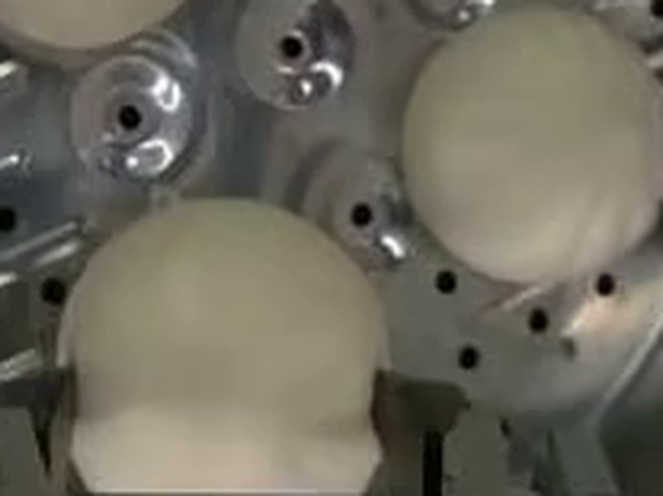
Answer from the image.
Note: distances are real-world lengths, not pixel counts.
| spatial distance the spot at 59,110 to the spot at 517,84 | 0.121 metres |
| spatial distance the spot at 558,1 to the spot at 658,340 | 0.105 metres |
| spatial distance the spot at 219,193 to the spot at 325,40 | 0.053 metres |
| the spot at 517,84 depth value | 0.285 metres |
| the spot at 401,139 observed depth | 0.308 metres |
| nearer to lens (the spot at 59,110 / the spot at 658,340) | the spot at 59,110 |
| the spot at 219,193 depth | 0.291 metres |
